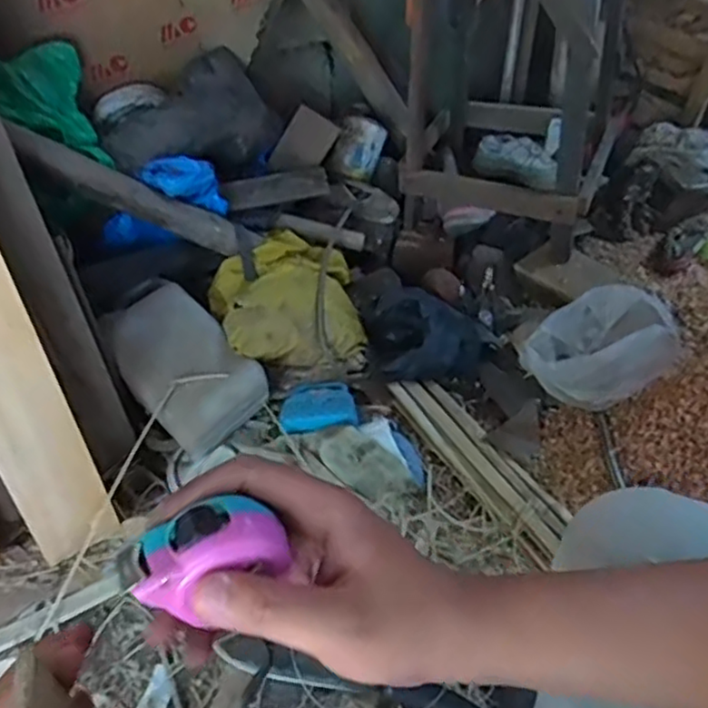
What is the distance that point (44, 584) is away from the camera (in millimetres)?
968

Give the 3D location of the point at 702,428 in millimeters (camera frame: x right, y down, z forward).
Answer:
(543, 117, 1050)

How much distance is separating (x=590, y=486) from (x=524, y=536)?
16.7 centimetres

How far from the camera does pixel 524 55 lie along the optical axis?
157.8 cm

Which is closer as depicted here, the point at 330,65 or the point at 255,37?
the point at 255,37

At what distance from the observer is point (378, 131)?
4.690 feet

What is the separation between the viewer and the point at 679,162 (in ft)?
4.65

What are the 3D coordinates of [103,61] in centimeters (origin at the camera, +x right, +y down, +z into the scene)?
(-44.0, -51.3, 118.1)

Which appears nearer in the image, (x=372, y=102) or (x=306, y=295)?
(x=306, y=295)

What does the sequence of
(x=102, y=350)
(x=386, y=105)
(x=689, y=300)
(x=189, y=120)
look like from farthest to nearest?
(x=386, y=105)
(x=689, y=300)
(x=189, y=120)
(x=102, y=350)

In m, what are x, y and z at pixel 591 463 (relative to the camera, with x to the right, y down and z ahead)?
(0.385, 0.178, 1.093)

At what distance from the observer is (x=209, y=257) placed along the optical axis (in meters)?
1.25

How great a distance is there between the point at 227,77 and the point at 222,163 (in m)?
0.17

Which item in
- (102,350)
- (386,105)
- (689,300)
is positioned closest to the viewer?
(102,350)

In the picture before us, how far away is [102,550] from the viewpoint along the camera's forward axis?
1012 mm

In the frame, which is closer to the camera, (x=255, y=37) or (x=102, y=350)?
(x=102, y=350)

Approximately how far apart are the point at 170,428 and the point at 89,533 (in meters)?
0.20

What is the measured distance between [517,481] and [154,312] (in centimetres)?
65.5

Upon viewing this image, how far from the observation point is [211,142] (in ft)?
3.87

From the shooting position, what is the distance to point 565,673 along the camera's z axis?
0.32 metres

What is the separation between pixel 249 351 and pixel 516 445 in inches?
18.74

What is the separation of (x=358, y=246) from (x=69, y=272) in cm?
56.6

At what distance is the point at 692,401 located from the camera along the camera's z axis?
1081mm
